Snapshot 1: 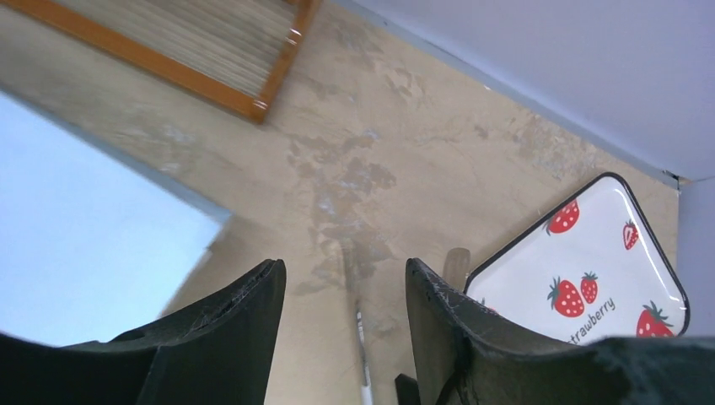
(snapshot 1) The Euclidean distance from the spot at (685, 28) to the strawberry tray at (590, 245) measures 277 mm.
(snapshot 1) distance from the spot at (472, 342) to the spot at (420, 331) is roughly 47 mm
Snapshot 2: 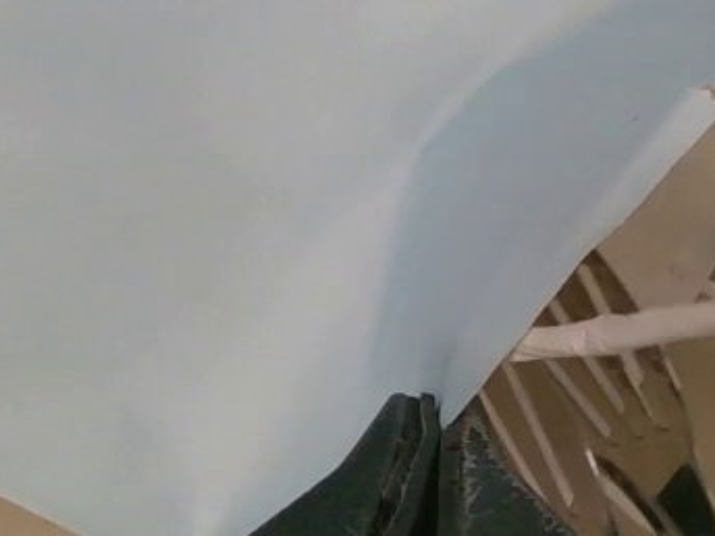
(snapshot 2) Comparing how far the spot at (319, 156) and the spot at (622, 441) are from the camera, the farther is the spot at (622, 441).
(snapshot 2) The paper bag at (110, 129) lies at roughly 259 mm from the camera.
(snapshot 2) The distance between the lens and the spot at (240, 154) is 249 mm.
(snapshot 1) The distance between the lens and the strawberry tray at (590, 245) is 512 mm.
